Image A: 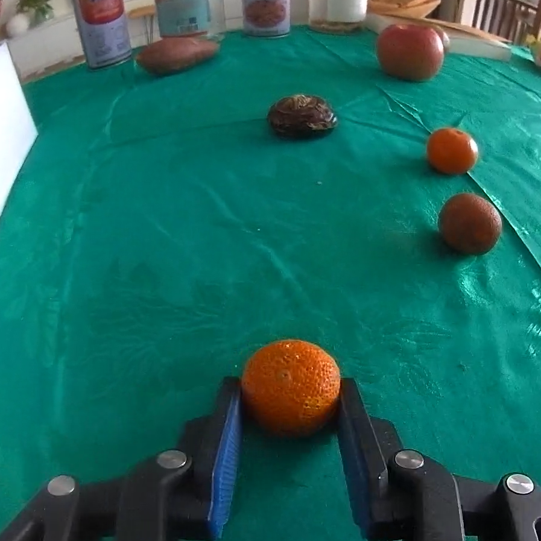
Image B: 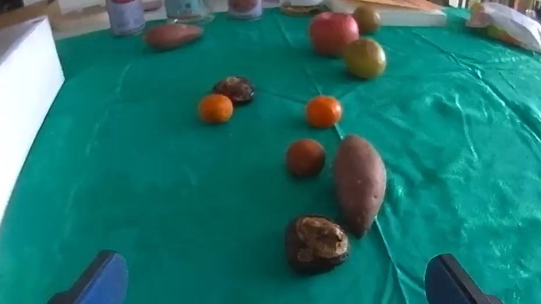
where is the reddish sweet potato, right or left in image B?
right
